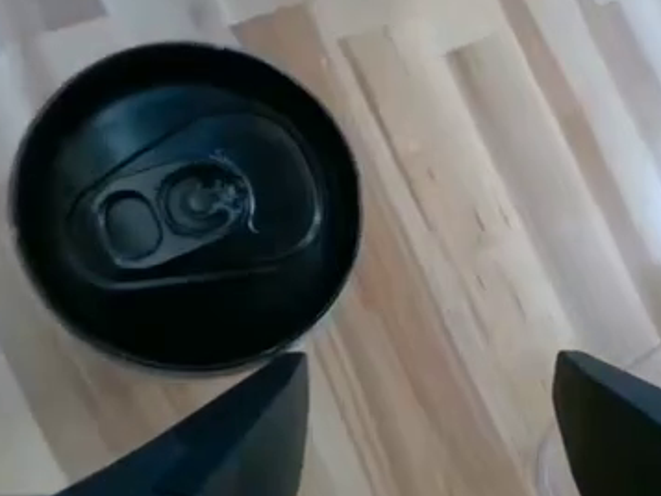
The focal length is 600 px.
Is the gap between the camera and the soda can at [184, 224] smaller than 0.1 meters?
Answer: No.
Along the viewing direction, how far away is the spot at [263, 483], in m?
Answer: 0.078 meters.
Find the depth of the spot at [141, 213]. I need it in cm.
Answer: 15.2 centimeters.
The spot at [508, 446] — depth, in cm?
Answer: 26.8 centimeters.
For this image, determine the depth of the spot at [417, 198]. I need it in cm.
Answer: 27.7 centimeters.
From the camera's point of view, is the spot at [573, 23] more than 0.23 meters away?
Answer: Yes.
